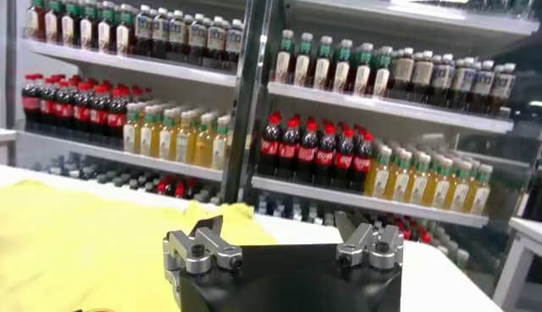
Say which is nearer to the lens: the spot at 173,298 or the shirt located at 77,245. spot at 173,298
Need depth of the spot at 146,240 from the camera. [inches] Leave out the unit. 16.4
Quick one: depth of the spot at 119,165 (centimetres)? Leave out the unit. 132.5
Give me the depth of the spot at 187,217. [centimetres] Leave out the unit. 49.8
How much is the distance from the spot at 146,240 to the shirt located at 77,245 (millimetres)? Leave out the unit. 85
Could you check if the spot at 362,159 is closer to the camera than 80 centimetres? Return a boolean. False
